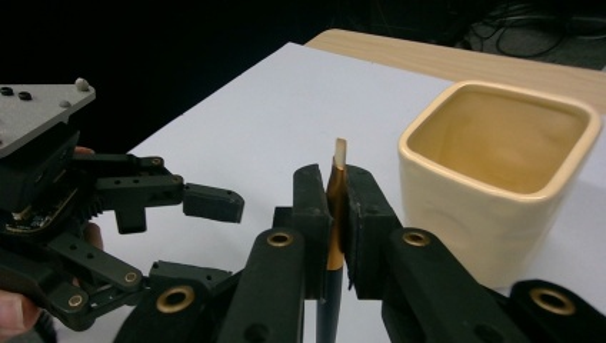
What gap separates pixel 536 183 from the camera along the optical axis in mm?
217

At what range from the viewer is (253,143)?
409mm

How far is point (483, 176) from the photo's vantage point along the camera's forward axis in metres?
0.25

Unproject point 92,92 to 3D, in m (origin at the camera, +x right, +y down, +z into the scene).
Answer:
(-0.105, -0.039, 0.153)

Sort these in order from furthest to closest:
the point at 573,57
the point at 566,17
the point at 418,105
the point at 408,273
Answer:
the point at 566,17, the point at 573,57, the point at 418,105, the point at 408,273

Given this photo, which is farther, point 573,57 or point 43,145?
point 573,57

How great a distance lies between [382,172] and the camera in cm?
31.5

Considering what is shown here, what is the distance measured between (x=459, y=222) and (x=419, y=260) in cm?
12.9

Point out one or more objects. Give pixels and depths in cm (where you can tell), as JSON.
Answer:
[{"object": "thin paintbrush", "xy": [339, 153]}, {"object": "cream square cup", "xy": [492, 172], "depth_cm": 23.9}]

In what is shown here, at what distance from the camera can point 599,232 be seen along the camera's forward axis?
0.726 feet

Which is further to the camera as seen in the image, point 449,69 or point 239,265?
point 449,69

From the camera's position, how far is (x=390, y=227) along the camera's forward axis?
0.08 metres

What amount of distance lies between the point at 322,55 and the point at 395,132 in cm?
24.0

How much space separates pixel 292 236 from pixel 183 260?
276 mm

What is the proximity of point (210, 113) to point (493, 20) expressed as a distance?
1767mm

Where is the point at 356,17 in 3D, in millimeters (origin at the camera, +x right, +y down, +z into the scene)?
(267, -755, 1525)

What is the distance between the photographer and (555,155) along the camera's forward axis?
194 millimetres

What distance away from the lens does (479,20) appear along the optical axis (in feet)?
5.33
